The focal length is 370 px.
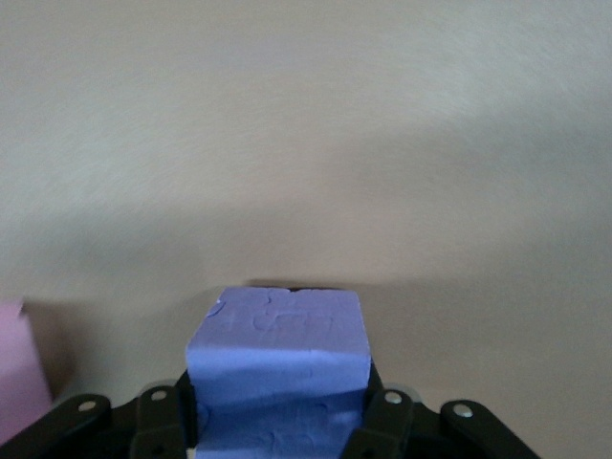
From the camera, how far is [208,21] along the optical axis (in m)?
0.158

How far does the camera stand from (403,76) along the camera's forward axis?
0.160 metres

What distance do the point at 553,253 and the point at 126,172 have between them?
204 millimetres

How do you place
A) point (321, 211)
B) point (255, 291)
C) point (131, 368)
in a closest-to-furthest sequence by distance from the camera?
point (255, 291), point (321, 211), point (131, 368)

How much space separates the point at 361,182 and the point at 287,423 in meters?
0.104

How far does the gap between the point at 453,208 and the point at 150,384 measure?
0.175 meters

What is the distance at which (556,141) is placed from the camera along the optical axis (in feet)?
0.534

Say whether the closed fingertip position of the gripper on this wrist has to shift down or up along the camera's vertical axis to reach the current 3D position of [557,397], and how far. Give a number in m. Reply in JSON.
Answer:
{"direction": "down", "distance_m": 0.022}

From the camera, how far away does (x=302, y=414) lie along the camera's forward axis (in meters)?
0.118

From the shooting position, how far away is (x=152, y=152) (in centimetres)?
17.1

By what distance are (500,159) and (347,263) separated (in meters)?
0.084

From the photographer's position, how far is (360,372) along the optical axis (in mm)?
115

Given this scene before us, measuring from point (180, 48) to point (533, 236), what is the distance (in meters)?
0.181

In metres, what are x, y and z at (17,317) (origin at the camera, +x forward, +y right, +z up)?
(0.186, -0.148, -0.043)

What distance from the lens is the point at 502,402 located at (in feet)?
0.624

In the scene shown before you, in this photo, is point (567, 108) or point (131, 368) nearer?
point (567, 108)

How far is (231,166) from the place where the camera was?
17.1 cm

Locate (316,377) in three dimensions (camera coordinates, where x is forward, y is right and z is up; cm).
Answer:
(11.4, 0.2, -4.4)

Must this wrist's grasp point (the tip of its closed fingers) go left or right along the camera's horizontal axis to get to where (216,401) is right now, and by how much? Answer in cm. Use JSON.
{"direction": "left", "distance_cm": 1.9}

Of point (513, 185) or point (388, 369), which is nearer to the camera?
point (513, 185)

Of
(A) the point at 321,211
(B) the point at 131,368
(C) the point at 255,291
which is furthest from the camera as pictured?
(B) the point at 131,368

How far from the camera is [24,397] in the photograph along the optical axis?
18.5 centimetres

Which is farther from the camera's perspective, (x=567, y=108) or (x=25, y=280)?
(x=25, y=280)

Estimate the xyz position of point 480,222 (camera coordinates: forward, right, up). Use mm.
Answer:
(172, 80, 5)

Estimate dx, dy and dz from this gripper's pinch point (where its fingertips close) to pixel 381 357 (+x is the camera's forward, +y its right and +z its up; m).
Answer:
(0.023, 0.047, 0.000)

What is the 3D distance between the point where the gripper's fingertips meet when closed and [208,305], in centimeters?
5.2

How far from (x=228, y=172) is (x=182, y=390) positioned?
0.095 m
